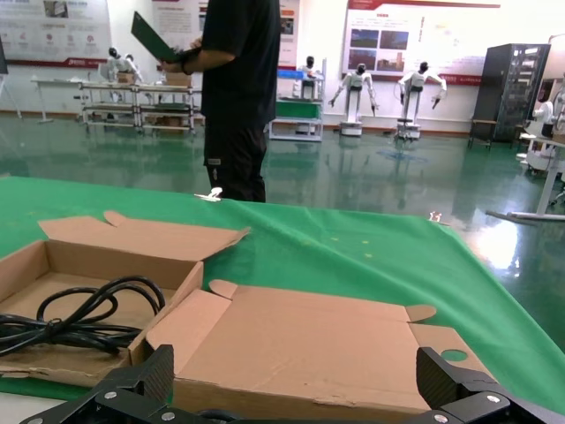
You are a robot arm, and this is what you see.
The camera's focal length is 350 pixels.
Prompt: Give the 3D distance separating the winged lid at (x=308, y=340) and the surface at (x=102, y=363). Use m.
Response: Around 0.22 metres.

